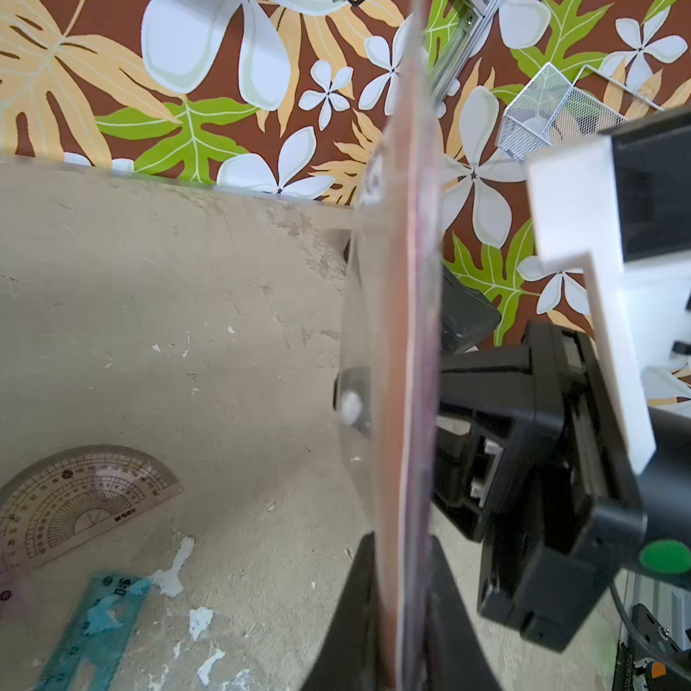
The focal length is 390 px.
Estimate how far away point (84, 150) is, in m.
0.44
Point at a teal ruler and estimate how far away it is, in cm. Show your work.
Position in the image: (102, 625)
Opposite edges: (68, 622), (123, 652)
Apparent size = sqrt((123 - 68)^2 + (652 - 622)^2) = 63 px
Real size ≈ 3.1 cm
Depth = focal length * real size / apparent size = 390 * 3.1 / 63 = 19.2 cm
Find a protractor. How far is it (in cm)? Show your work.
Position in the image: (86, 488)
Opposite edges: (45, 458), (87, 540)
Apparent size = sqrt((87 - 45)^2 + (540 - 458)^2) = 92 px
Real size ≈ 5.5 cm
Depth = focal length * real size / apparent size = 390 * 5.5 / 92 = 23.3 cm
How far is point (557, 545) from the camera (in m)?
0.11
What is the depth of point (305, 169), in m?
0.67
